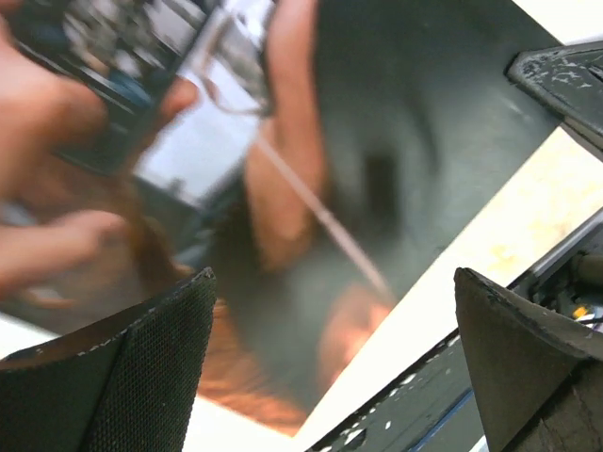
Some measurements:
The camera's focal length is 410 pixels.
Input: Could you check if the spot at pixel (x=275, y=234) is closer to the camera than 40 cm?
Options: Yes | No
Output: Yes
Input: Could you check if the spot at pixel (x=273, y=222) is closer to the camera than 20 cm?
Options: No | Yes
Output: No
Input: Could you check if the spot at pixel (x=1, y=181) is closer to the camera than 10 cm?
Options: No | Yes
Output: No
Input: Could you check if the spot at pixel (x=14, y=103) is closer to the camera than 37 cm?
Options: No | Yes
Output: Yes
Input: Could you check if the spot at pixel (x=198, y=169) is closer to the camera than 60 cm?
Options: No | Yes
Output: Yes
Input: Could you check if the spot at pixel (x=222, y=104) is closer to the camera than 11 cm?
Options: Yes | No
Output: No
